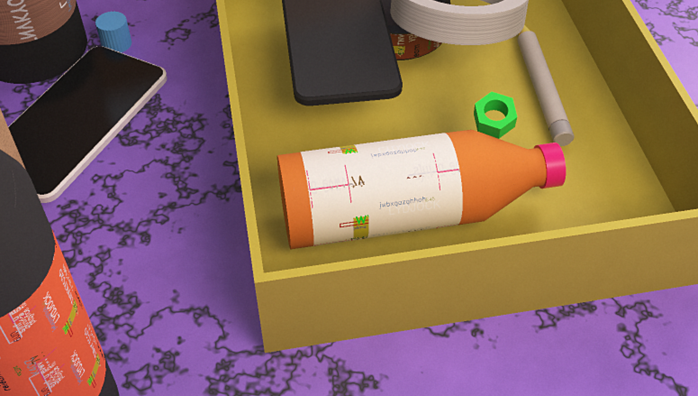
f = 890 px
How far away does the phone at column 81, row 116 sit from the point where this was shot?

Somewhere near 670mm.

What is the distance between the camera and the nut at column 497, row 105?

Roughly 600mm from the viewpoint.

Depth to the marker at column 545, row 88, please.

That's 675mm.

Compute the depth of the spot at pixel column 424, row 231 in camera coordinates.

Around 605mm.

